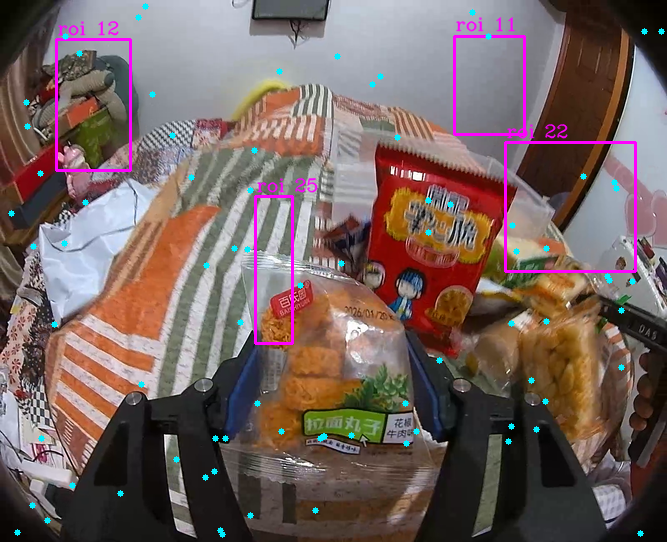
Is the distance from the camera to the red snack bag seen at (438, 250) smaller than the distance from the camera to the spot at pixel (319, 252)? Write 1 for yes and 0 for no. 1
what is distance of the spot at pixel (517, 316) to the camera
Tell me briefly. Looks like 5.4 in.
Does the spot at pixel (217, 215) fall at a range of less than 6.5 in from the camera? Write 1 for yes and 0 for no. 0
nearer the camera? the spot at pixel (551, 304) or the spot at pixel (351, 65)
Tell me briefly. The spot at pixel (551, 304), it seems.
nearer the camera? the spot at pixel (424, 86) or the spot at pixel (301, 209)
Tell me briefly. the spot at pixel (301, 209)
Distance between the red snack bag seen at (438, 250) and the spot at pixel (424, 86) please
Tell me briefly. About 68.3 in apart.
